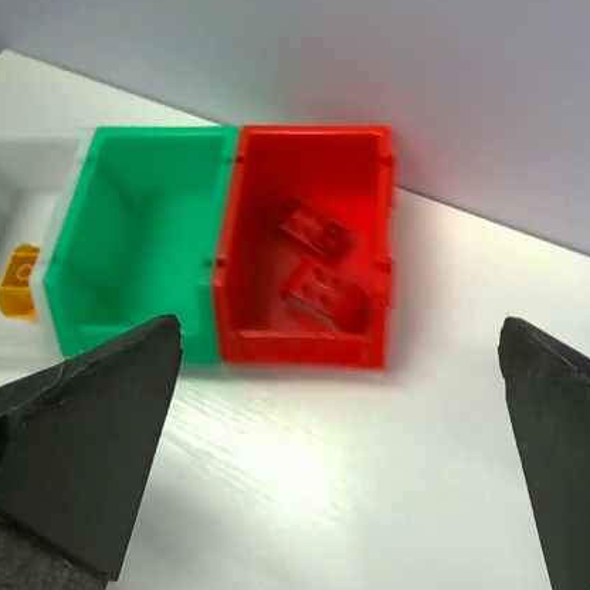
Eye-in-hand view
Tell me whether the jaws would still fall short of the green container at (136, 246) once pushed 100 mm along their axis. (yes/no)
Yes

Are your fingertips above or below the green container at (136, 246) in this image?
Below

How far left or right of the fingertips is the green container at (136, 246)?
Left by 189 mm

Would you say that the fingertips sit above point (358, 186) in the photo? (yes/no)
No

